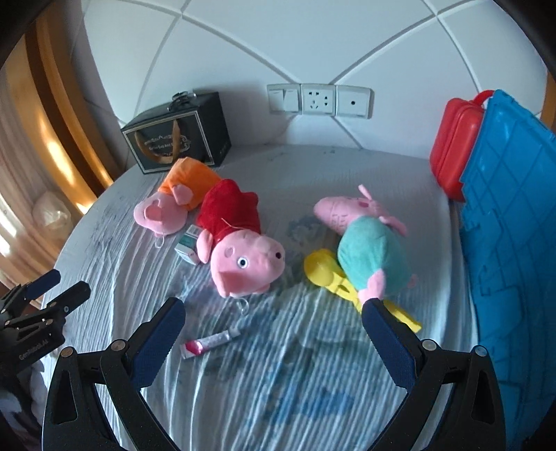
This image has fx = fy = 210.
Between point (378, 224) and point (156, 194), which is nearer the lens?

point (378, 224)

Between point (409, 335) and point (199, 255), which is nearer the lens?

point (409, 335)

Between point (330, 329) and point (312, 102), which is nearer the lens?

point (330, 329)

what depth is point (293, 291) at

12.3 inches

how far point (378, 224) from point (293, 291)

6.1 inches

